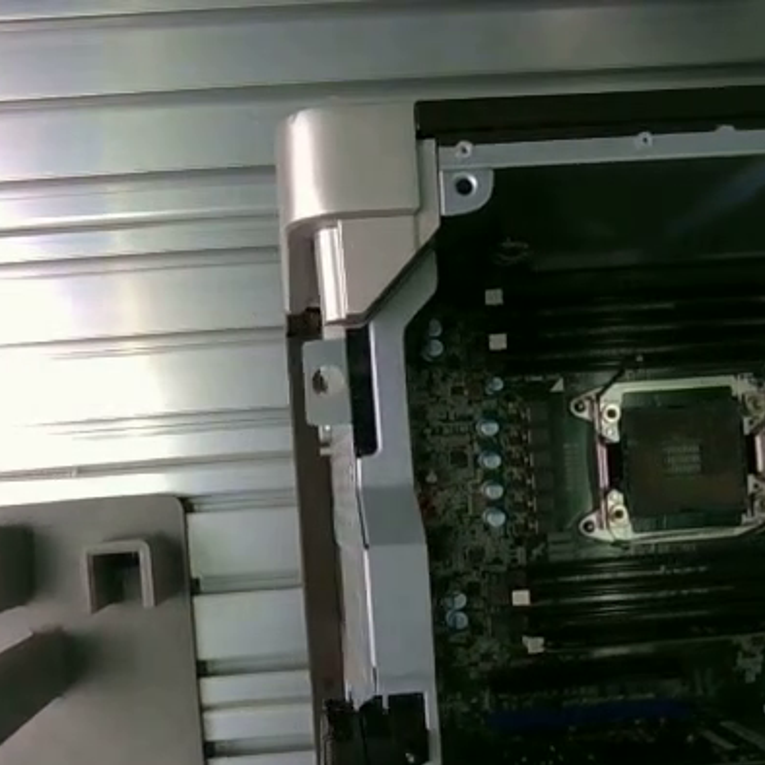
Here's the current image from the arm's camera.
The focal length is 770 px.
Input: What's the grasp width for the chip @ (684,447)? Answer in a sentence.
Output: It measures about 59 millimeters.
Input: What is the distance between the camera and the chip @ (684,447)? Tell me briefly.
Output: Around 357 millimeters.
